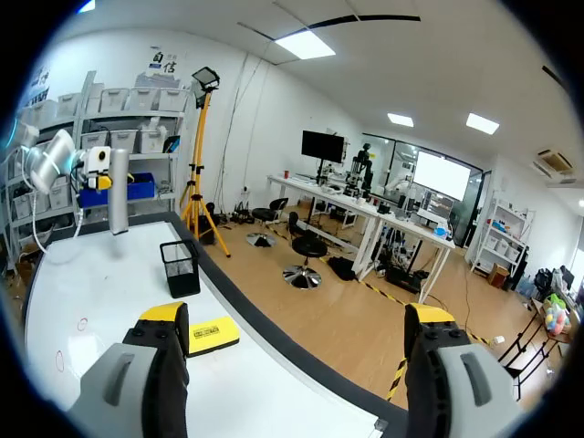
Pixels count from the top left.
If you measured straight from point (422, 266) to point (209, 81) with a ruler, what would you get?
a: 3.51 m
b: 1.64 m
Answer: a
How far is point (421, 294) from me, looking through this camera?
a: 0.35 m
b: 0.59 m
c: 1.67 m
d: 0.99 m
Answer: c
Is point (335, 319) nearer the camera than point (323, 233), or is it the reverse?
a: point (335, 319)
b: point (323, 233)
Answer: a
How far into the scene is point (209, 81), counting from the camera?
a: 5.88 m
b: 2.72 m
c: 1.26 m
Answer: c
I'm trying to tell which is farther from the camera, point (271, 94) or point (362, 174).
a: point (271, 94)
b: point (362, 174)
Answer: b
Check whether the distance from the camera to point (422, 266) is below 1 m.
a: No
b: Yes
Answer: a
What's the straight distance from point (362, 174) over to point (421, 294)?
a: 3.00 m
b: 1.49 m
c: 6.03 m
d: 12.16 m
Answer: a
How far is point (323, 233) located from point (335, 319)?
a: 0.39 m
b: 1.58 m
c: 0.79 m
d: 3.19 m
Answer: b
